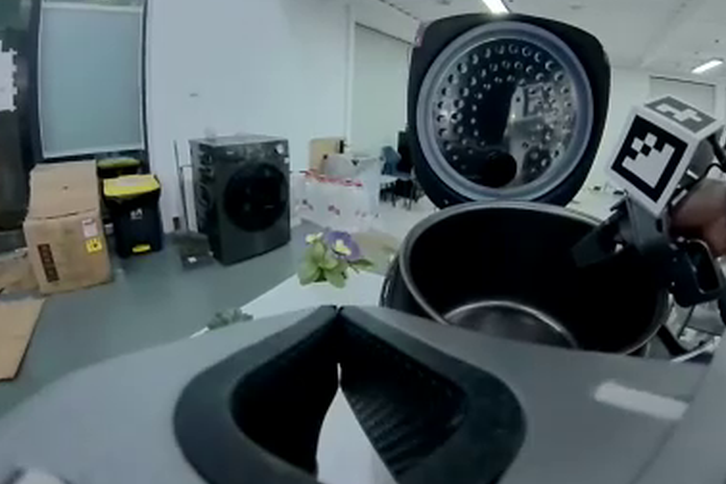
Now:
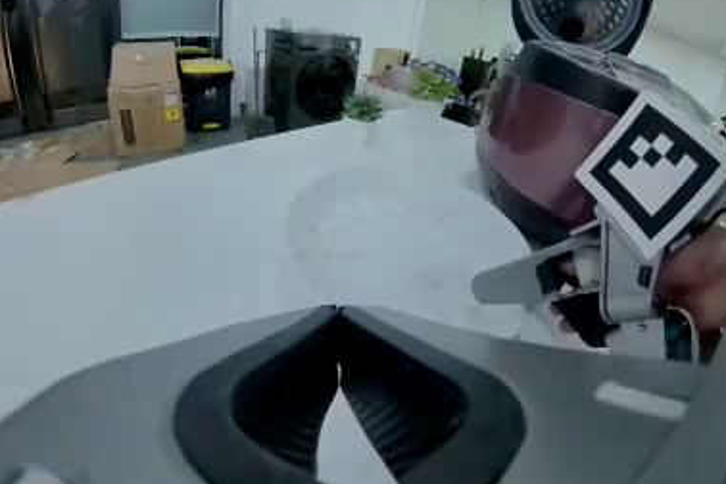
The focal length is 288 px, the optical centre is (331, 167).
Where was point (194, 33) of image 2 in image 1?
[119, 147]
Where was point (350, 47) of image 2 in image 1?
[277, 150]
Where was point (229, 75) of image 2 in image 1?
[155, 193]
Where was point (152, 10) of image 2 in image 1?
[73, 127]
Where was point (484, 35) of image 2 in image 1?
hidden
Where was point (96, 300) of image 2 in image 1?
out of view
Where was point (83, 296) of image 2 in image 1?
out of view
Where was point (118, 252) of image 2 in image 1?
out of view
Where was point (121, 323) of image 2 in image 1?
out of view
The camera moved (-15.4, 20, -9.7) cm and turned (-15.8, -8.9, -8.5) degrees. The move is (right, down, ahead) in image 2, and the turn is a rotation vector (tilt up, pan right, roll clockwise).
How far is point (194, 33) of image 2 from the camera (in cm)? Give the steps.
In image 1: (119, 147)
Lens distortion: too large to triangulate
Depth by eye: about 241.9 cm
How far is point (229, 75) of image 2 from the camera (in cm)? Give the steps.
In image 1: (155, 193)
Lens distortion: too large to triangulate
Depth by eye: about 218.6 cm
